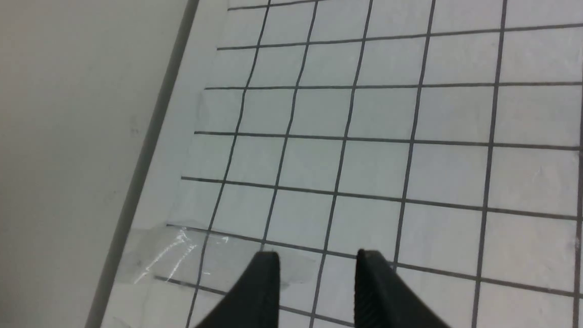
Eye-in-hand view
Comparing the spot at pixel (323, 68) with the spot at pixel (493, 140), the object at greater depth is the spot at pixel (323, 68).
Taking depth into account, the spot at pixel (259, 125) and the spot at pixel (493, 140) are 7in apart.
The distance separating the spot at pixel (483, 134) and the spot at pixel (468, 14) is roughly 4in.
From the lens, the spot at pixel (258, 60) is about 16in away.
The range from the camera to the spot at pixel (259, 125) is 15in.
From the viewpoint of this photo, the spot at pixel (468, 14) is 13in away.
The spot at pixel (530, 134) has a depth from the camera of 11in.
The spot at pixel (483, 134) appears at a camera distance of 12in.
